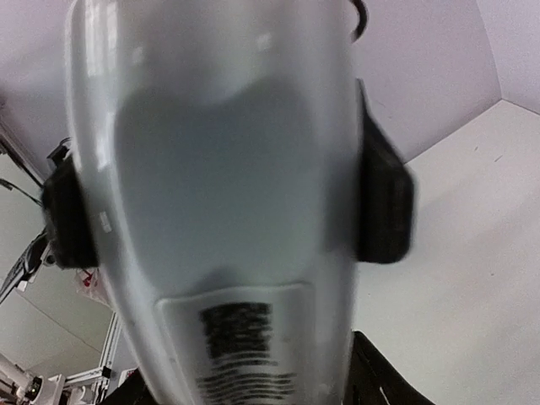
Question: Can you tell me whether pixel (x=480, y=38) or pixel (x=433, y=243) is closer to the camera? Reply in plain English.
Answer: The nearer to the camera, of pixel (x=480, y=38) and pixel (x=433, y=243), is pixel (x=433, y=243).

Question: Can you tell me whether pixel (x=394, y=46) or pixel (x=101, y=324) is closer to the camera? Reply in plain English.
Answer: The nearer to the camera, of pixel (x=394, y=46) and pixel (x=101, y=324), is pixel (x=394, y=46).

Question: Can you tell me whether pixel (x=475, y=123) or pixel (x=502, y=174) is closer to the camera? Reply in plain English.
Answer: The nearer to the camera, of pixel (x=475, y=123) and pixel (x=502, y=174), is pixel (x=502, y=174).

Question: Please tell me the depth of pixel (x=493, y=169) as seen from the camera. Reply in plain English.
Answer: Seen from the camera, pixel (x=493, y=169) lies at a depth of 17.2 in.

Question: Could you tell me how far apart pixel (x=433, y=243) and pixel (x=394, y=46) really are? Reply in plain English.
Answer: The Euclidean distance from pixel (x=433, y=243) to pixel (x=394, y=46) measures 16.1 in.

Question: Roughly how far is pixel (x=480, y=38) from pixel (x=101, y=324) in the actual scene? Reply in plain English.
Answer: The Euclidean distance from pixel (x=480, y=38) to pixel (x=101, y=324) measures 81.3 in.

